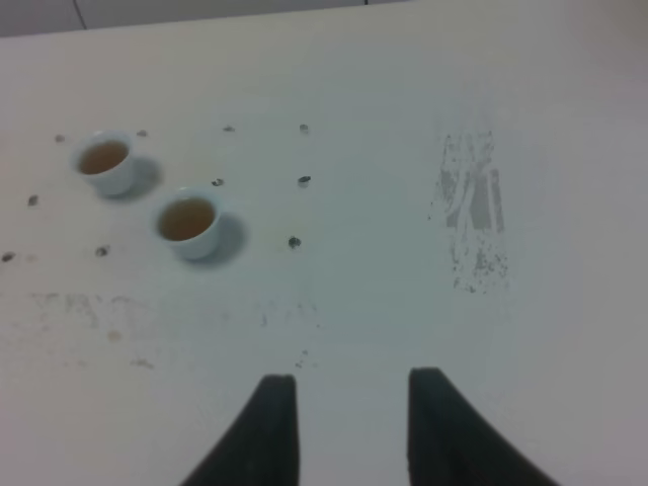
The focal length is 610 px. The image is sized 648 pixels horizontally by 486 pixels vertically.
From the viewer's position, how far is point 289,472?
106mm

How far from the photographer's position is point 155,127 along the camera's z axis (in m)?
0.60

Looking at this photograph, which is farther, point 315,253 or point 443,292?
point 315,253

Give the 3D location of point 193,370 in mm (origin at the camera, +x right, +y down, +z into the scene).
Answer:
(-88, 85, 421)

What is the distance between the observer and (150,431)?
0.40m

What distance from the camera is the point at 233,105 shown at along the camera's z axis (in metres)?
0.60

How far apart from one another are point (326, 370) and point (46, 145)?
0.38m

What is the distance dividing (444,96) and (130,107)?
0.31 metres

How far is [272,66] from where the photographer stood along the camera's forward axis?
0.64 m

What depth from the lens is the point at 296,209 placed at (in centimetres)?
50.3

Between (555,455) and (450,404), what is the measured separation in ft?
0.96

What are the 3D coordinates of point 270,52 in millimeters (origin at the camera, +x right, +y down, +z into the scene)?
(-55, -208, 655)

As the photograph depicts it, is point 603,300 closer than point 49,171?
Yes

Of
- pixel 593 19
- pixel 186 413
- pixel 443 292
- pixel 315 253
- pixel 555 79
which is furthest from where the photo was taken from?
pixel 593 19

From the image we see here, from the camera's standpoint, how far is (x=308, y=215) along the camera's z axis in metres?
0.50

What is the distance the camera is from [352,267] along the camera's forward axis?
0.46m

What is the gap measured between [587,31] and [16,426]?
0.60 meters

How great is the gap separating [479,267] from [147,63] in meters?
0.44

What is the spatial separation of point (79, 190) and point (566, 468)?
44.7 cm

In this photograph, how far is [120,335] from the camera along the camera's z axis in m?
0.45

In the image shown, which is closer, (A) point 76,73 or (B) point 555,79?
(B) point 555,79

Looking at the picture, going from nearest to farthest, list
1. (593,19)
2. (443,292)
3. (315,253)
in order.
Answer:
(443,292) < (315,253) < (593,19)

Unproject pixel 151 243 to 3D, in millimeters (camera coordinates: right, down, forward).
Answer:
(-140, -3, 500)
